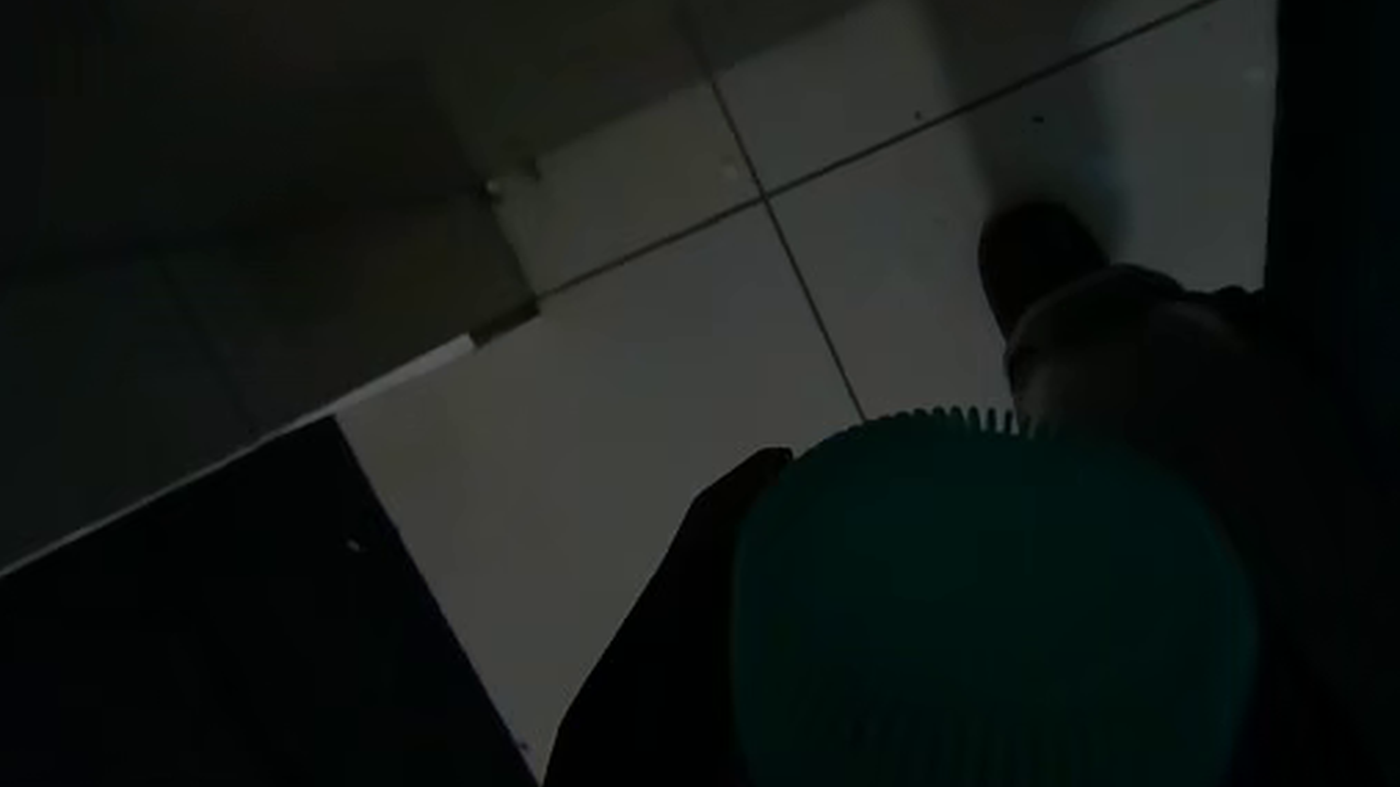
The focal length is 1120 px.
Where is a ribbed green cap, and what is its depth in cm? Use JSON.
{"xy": [995, 622], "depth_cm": 7.0}
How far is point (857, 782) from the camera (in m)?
0.065
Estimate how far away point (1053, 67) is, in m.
0.621
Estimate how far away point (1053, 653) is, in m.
0.069
